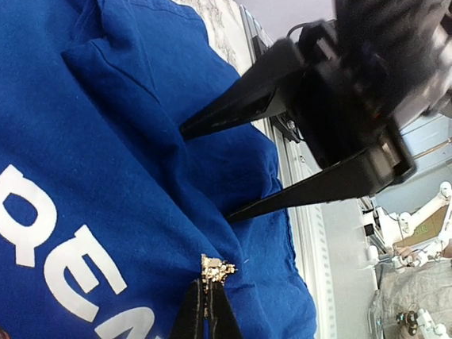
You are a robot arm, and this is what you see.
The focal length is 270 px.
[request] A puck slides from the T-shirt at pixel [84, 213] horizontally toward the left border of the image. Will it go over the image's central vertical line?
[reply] No
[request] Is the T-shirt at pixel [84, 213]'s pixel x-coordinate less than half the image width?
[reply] Yes
